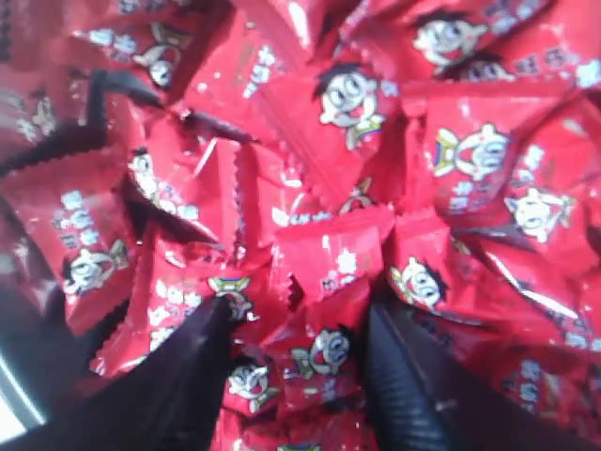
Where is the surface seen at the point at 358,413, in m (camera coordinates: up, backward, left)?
(-0.054, -0.121, -0.015)

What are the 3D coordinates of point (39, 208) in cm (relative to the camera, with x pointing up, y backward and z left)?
(0.0, -11.1, 6.1)

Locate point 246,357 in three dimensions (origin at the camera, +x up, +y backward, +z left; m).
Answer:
(-0.041, -0.125, 0.014)

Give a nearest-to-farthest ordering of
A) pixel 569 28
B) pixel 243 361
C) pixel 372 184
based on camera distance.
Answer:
pixel 569 28 < pixel 372 184 < pixel 243 361

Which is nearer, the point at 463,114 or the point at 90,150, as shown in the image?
the point at 463,114

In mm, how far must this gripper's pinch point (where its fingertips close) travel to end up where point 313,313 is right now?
13

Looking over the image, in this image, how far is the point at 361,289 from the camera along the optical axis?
107 millimetres

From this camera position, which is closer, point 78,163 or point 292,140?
point 292,140

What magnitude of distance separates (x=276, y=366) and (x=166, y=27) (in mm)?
85

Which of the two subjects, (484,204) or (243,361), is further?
(243,361)

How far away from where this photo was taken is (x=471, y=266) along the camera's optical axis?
0.11 meters

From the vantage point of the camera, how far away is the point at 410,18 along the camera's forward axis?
0.08 meters

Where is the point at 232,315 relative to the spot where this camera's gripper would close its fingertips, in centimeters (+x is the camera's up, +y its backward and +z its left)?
(0.3, -0.1, 1.7)

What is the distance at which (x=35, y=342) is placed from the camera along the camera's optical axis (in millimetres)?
118

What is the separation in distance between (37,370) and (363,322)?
8.3 centimetres

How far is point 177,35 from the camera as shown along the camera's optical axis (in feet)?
0.33

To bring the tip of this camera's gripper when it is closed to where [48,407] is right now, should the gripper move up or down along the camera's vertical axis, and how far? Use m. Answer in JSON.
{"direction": "down", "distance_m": 0.019}

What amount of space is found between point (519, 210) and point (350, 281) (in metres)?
0.04

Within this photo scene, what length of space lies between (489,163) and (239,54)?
5.5 centimetres

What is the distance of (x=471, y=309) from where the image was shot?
0.340 ft

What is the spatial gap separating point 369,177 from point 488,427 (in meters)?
0.05

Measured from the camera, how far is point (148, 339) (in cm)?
12.8

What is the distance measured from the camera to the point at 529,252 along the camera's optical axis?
105 mm

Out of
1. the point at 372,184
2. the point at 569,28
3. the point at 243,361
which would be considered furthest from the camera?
the point at 243,361

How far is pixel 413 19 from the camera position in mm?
77

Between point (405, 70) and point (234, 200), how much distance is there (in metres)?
0.05

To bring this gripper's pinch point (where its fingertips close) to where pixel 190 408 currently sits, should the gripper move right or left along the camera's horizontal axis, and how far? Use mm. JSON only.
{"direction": "left", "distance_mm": 18}
